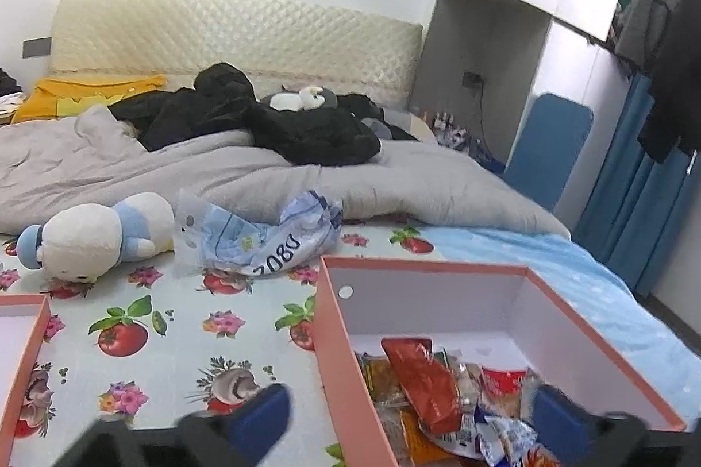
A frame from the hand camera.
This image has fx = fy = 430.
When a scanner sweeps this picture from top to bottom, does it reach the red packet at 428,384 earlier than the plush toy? no
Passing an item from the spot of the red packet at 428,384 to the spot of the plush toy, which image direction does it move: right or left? left
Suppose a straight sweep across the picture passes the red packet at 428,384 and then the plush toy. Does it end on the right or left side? left
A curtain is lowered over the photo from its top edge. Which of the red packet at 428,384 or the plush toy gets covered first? the plush toy
